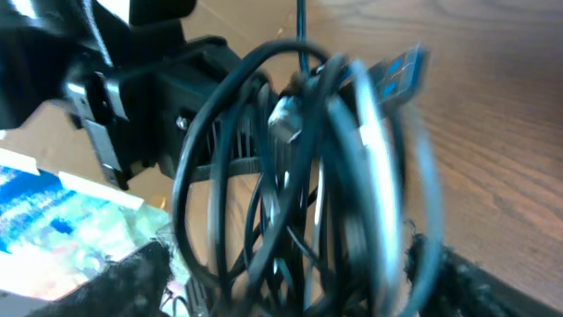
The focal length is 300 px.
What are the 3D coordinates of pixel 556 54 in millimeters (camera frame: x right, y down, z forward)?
(272, -103, 296)

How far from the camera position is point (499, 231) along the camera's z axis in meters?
0.272

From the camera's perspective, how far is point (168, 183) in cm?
95.9

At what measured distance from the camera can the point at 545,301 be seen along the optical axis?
0.758ft

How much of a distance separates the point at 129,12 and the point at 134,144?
0.204ft

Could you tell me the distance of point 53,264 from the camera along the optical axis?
0.893 metres

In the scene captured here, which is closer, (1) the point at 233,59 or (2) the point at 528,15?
(1) the point at 233,59

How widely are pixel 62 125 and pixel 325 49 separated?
0.697m

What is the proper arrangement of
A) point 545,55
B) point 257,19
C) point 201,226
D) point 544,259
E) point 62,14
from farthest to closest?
1. point 257,19
2. point 201,226
3. point 545,55
4. point 544,259
5. point 62,14

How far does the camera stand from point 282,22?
2.962 ft

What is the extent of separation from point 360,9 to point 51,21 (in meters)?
0.576

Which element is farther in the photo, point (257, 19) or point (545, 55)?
point (257, 19)

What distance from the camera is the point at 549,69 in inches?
11.60

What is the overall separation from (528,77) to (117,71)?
373 mm

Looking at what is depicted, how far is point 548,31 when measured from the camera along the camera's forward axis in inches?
12.23

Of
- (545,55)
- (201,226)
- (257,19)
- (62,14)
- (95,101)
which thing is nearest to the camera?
(95,101)

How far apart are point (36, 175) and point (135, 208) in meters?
0.272

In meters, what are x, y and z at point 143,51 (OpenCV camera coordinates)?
(-0.073, -0.057, 0.157)

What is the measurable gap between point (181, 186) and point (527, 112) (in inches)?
13.23

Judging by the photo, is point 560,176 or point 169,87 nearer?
point 169,87

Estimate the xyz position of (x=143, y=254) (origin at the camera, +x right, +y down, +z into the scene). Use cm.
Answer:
(-4.0, 2.8, 8.7)

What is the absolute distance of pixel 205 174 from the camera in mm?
161

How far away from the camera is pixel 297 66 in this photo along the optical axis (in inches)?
28.58
